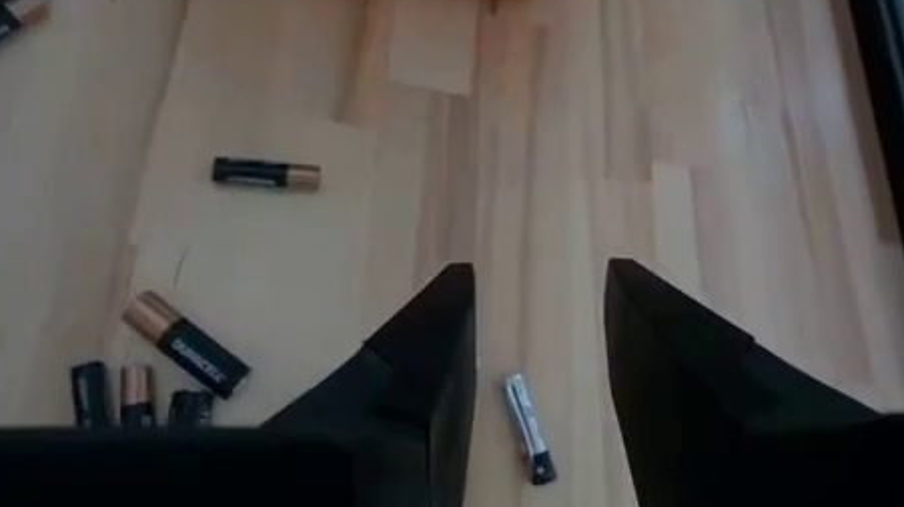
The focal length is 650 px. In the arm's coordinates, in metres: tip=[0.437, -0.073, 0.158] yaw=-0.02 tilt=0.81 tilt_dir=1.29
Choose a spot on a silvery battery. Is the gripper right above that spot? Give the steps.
Silvery battery: at (522, 427)
Going straight down, the gripper lands at: (377, 387)
Offset right in the image ≈ 0.057 m
Offset up in the image ≈ -0.015 m
Image right, in the arm's axes = (cos(yaw), sin(yaw)) = (cos(-0.02), sin(-0.02)) = (1.000, -0.020)
Image up, in the arm's axes = (-sin(yaw), cos(yaw)) = (0.020, 1.000)
Move = offset right · image right + offset up · image up = 0.057 · (1.000, -0.020) + (-0.015) · (0.020, 1.000) = (0.057, -0.016) m
Goal = tip + move = (0.437, -0.073) + (0.057, -0.016) = (0.494, -0.089) m
Distance to move = √(0.057² + (-0.016)²) = 0.059 m
Lined up (within 0.02 m)? 0.059 ≥ 0.02, so no
